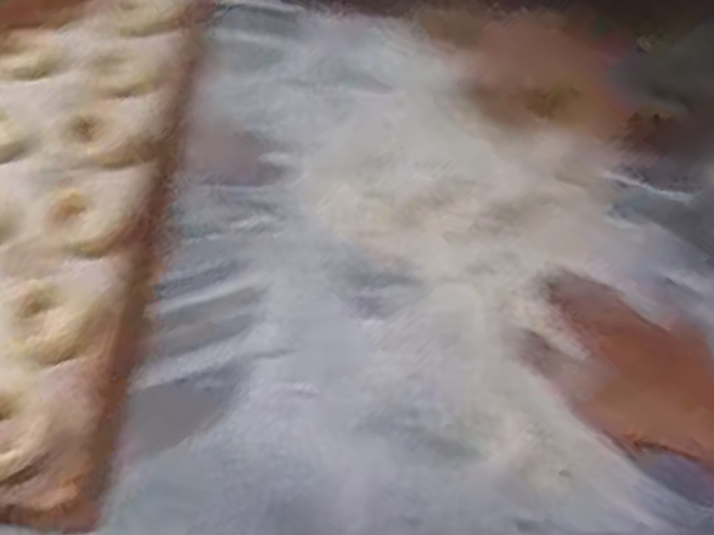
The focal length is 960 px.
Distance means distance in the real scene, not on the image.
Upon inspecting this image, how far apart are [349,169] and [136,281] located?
0.19 meters

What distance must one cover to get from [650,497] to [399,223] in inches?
9.68

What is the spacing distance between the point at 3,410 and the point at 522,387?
1.036 feet

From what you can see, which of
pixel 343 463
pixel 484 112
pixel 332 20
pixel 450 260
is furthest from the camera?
pixel 332 20

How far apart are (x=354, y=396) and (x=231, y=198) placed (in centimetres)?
19.1

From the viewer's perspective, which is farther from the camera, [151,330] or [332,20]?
[332,20]

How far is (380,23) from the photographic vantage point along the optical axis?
35.66 inches

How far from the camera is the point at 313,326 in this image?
2.161 feet

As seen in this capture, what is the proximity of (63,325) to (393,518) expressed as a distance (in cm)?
23.4

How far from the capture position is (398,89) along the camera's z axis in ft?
2.64

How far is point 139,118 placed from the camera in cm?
73.8

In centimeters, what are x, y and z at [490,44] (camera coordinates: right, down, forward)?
(12.4, -21.1, 92.5)

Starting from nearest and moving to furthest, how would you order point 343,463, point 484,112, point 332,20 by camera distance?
point 343,463 → point 484,112 → point 332,20

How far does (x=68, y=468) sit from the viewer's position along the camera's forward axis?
53.3 cm

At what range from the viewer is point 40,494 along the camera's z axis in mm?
533

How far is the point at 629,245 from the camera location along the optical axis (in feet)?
2.38

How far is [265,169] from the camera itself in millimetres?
746

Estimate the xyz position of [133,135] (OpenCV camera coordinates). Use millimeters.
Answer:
(-172, -101, 723)

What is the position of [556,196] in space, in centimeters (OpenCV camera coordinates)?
(14.2, -5.4, 73.6)

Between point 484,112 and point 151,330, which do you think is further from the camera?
point 484,112

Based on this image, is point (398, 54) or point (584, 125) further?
point (584, 125)

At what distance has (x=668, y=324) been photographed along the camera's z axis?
672 millimetres

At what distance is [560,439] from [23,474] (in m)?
0.31
